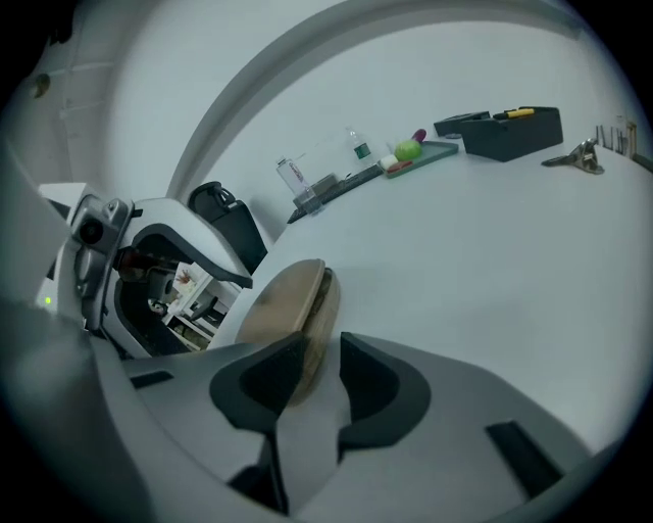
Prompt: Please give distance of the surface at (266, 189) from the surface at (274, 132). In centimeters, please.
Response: 34.1 cm

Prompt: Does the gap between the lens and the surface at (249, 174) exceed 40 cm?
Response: Yes

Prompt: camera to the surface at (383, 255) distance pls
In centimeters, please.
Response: 19.5 cm

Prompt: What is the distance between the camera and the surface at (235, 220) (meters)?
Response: 0.750 m

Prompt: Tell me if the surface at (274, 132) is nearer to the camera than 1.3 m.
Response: Yes

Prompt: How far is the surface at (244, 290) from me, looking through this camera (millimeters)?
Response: 391 mm

